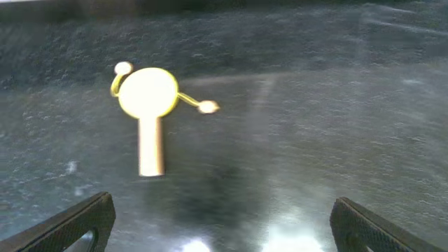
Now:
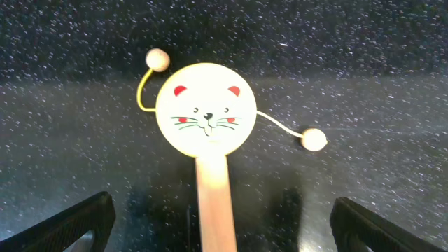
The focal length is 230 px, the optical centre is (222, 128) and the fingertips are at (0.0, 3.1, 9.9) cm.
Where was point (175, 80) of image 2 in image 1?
[131, 77]
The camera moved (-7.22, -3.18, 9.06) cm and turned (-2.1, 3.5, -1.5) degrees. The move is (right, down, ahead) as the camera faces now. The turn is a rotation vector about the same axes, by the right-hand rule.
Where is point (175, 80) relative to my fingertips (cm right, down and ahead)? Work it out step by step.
In image 1: (131, 77)
Lens distortion: small
Without the rotation = (131, 77) rotated by (2.1, -3.5, 1.5) degrees = (115, 64)
Disparity in x = 115 − 175 = -60 px
Pixels from centre = 115 − 222 = -107 px
Depth = (focal length × move right − pixels from centre × move ahead) / disparity = (230 × (-7.22) − (-107) × 9.06) / (-60) = (-1660.6 − (-969.42)) / (-60) = -691.18 / (-60) = 11.5 cm
Right of the camera = (x − centre x) × depth / focal length = (175 − 222) × 11.5 / 230 = -2.4 cm
Down from the camera = (y − centre y) × depth / focal length = (80 − 128) × 11.5 / 230 = -2.4 cm
From the fingertips = (right, down, depth) − fingertips = (-2.4, -2.4, 11.5) − (0.0, 3.1, 9.9) = (-2.4, -5.5, 1.6) cm
Between the fingers? no
